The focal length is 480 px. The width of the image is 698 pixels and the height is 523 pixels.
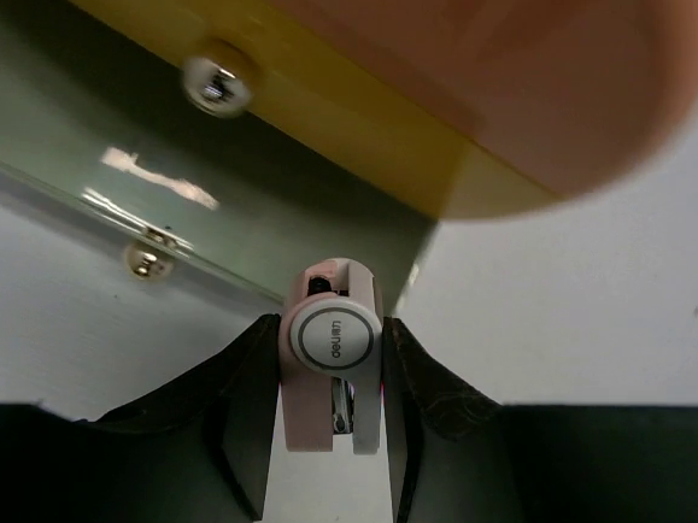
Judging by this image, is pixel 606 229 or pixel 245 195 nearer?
pixel 245 195

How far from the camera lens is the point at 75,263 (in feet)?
0.847

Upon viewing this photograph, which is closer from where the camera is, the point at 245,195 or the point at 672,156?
the point at 245,195

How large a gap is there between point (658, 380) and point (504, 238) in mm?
191

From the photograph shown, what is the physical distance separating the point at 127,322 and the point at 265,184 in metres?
0.112

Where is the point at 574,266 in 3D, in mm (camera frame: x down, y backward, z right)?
(4, -358, 171)

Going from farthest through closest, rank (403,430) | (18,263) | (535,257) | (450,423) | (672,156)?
(672,156), (535,257), (18,263), (403,430), (450,423)

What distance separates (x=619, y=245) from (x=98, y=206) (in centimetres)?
36.8

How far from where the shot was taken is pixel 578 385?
1.184 ft

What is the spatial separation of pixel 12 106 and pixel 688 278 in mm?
494

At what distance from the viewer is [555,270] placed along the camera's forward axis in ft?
1.157

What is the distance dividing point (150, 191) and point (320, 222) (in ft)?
0.328

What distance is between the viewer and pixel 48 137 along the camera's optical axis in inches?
9.95

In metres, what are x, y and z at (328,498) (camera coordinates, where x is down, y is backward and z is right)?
(0.154, -0.303, -0.013)

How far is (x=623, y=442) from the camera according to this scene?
3.2 centimetres

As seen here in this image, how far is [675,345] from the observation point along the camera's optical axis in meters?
0.390

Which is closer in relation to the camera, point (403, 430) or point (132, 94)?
point (403, 430)

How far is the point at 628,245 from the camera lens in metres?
0.373

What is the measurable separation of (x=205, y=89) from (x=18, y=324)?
0.191 m

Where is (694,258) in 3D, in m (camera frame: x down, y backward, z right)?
(-0.002, -0.395, 0.292)

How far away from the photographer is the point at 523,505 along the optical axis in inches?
1.51

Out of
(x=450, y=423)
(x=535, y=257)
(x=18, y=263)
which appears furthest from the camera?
(x=535, y=257)

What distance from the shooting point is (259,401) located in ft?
0.361
